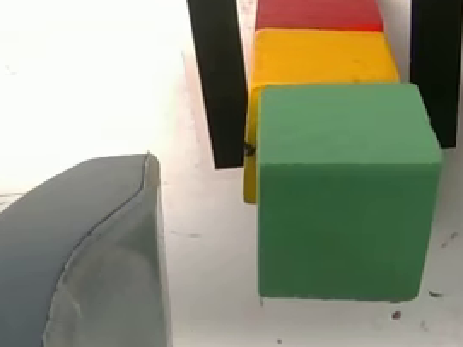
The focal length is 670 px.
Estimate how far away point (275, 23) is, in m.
0.216
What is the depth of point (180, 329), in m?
0.352
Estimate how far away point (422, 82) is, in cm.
25.4
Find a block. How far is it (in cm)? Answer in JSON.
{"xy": [347, 152], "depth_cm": 14.1}
